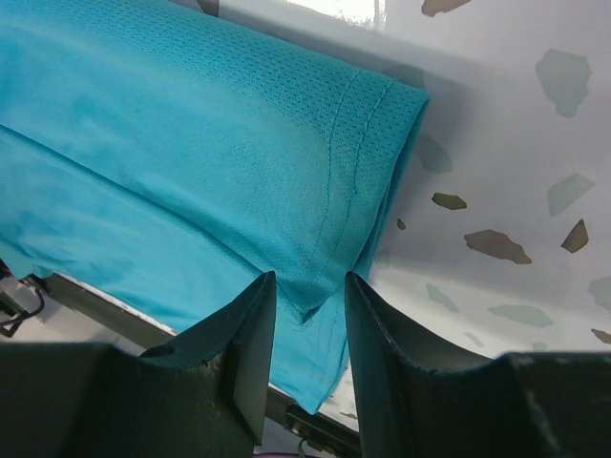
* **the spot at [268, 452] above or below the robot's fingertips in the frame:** below
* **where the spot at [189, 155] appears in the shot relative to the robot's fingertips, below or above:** above
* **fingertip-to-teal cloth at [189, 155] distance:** 71 millimeters
